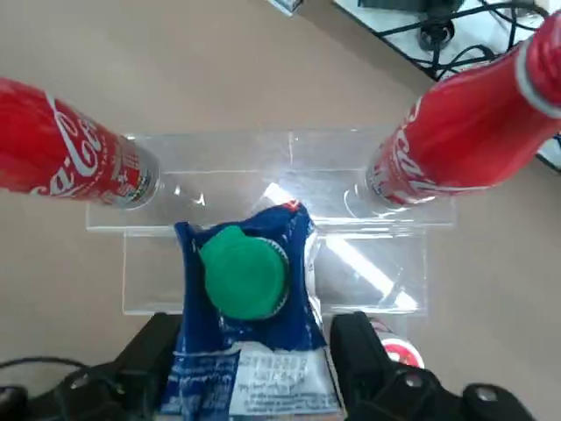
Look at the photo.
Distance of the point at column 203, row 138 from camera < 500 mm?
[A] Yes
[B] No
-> A
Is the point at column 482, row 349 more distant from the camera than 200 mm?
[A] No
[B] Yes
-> B
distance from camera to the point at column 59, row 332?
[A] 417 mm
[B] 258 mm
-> A
